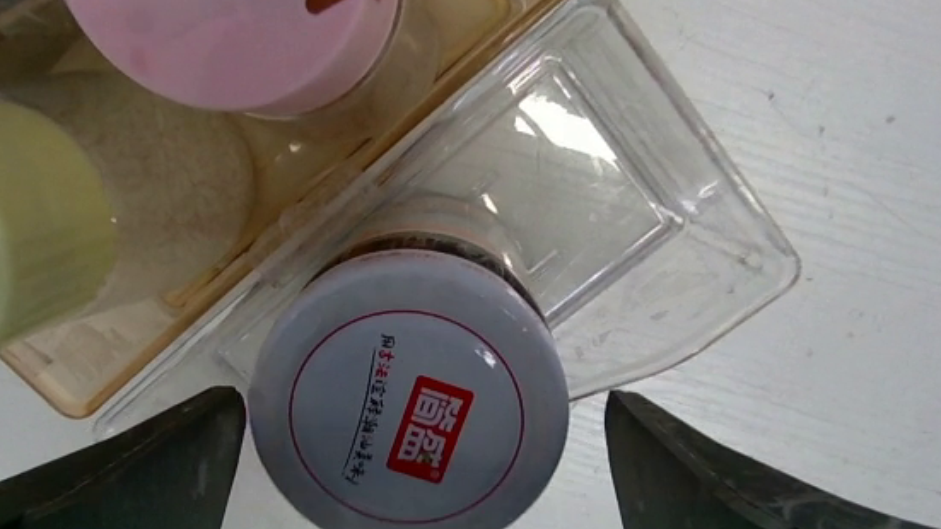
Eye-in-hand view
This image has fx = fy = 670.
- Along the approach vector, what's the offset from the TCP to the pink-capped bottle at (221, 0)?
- 14 millimeters
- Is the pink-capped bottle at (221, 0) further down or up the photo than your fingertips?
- up
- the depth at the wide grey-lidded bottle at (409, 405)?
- 116 millimeters
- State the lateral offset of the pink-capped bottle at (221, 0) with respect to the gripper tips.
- left: 26 millimeters
